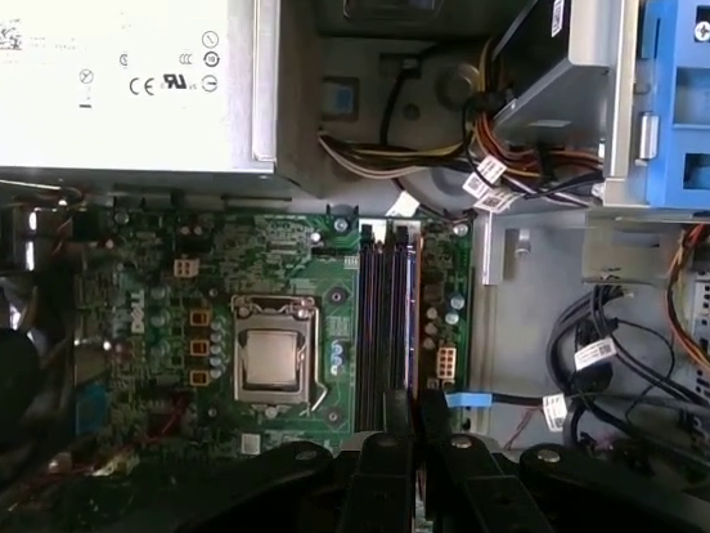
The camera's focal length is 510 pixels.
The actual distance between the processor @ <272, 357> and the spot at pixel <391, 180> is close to 13.0 cm.
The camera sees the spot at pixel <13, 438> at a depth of 22.6 cm.
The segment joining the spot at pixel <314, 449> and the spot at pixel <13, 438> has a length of 18.2 cm.
